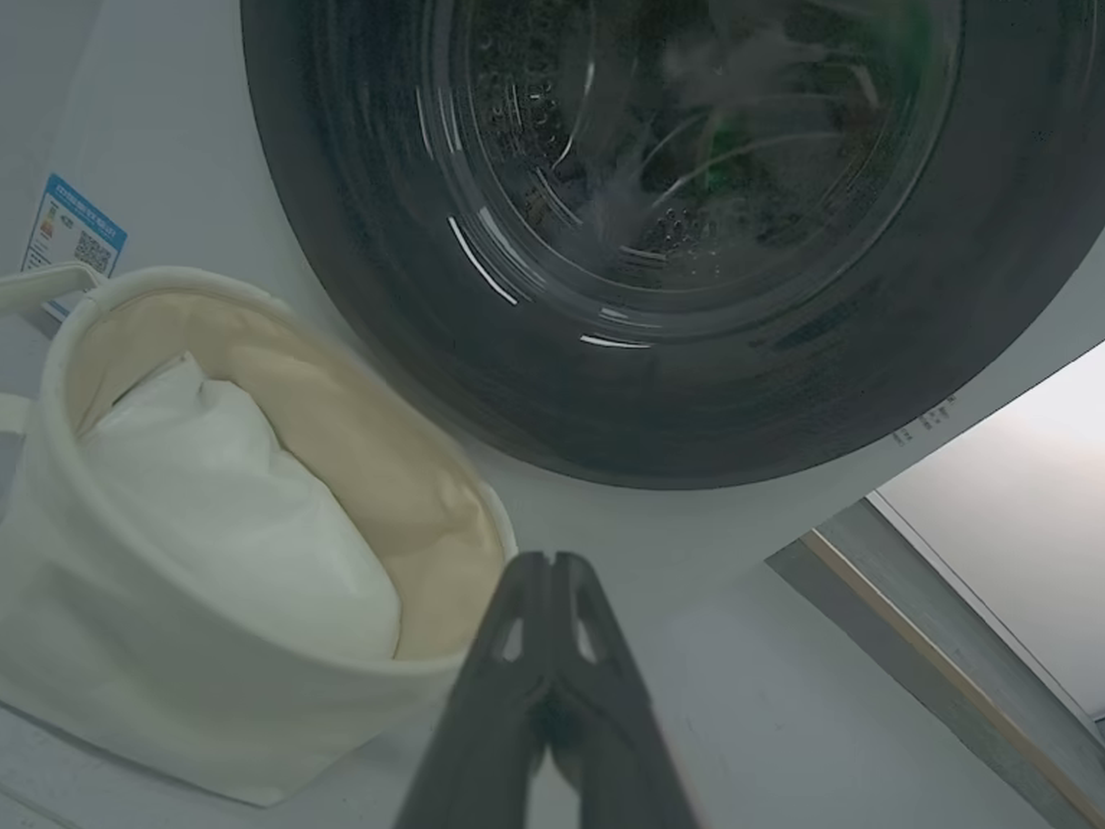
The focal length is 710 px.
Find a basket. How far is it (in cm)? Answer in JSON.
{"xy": [81, 626], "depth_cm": 36.7}
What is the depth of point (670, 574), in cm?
60.3
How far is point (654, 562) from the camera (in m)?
0.601
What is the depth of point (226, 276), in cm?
52.8
